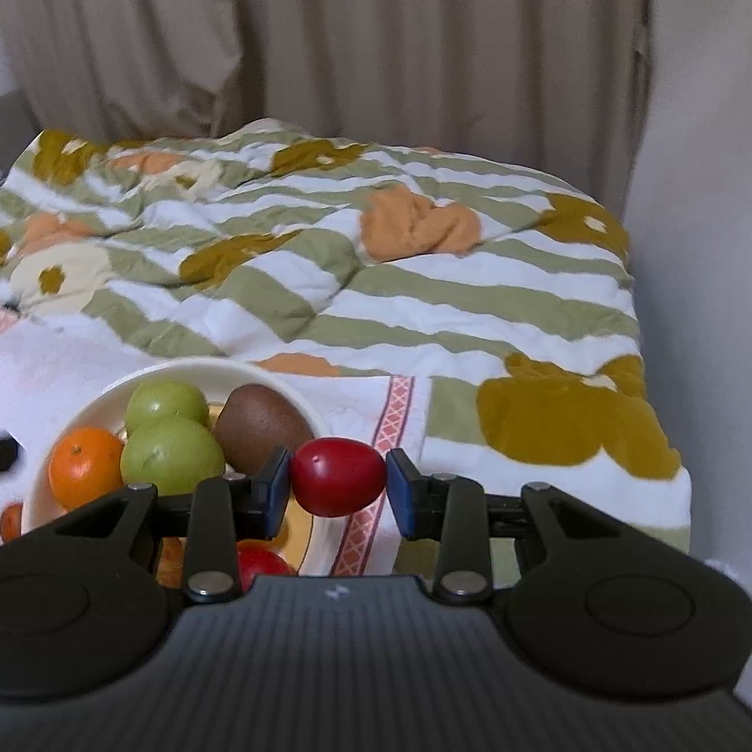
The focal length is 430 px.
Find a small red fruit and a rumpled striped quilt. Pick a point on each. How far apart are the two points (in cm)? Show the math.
Small red fruit: pixel (336, 475), depth ~ 13.2 cm
Rumpled striped quilt: pixel (389, 301), depth ~ 65.5 cm
Offset across the image ~ 14.6 cm
Depth offset = 65.5 - 13.2 = 52.3 cm
Distance = sqrt(offset across the image**2 + depth offset**2) = sqrt(14.6**2 + 52.3**2) = 54.3 cm
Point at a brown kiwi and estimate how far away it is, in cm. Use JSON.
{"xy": [264, 431], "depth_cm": 22.8}
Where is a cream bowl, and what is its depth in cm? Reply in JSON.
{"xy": [96, 408], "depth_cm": 26.3}
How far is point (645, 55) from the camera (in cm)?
62.0
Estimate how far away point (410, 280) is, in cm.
68.0
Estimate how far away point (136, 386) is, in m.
0.275
